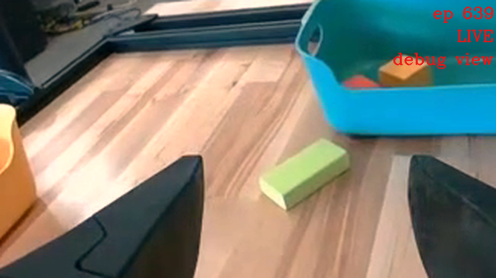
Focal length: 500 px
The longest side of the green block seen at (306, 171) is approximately 6.5 cm.
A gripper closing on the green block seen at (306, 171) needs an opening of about 3.1 cm.
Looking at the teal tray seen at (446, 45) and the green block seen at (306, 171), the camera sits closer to the green block.
